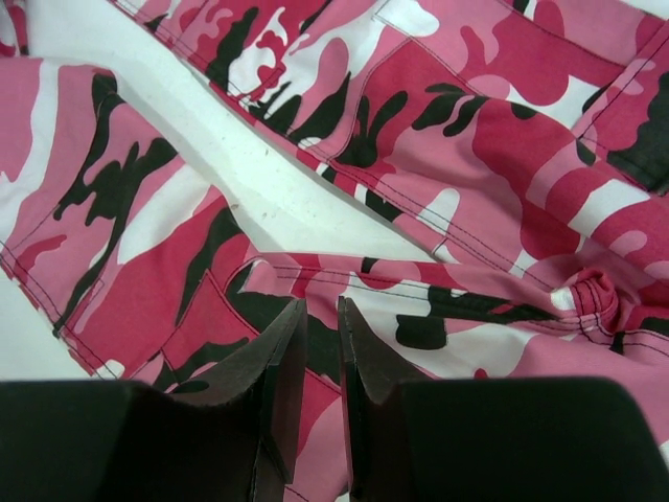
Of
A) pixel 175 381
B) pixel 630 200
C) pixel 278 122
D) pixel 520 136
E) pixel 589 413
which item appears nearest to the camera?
pixel 589 413

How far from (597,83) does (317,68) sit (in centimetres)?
18.5

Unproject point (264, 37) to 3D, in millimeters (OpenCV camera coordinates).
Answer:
(-57, -173, 327)

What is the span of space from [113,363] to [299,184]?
17.2 cm

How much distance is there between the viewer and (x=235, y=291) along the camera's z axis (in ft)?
0.775

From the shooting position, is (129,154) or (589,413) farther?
(129,154)

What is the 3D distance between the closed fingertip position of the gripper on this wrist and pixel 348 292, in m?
0.104

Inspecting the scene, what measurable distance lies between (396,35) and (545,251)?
16.7 cm

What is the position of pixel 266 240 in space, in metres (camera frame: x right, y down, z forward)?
(-0.047, -0.009, 0.279)

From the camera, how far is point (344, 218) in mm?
272

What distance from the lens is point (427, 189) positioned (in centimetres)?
25.6

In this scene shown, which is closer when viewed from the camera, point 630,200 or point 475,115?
point 630,200

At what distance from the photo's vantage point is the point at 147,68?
348 millimetres

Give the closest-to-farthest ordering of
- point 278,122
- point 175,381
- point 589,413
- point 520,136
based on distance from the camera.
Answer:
point 589,413
point 520,136
point 175,381
point 278,122

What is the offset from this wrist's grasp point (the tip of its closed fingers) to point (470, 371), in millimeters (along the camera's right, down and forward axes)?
(73, 40, 58)

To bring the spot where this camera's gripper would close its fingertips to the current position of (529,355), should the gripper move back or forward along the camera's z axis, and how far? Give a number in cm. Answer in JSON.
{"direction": "forward", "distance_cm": 3.7}

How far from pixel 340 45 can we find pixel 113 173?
192mm

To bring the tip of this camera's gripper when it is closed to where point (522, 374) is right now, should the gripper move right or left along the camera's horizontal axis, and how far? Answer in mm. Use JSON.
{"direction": "right", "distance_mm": 93}

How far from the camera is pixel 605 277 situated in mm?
197

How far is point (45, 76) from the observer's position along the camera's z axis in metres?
0.328

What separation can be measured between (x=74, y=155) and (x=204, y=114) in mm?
112

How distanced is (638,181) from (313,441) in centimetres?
22.6

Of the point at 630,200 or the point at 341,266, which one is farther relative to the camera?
the point at 341,266

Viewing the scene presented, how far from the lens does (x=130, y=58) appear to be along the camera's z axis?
35.5 centimetres

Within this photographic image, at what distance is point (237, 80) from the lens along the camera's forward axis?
1.041 ft

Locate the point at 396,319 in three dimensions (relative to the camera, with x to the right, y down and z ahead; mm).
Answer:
(34, 37, 231)

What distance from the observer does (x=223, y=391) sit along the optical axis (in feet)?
0.234
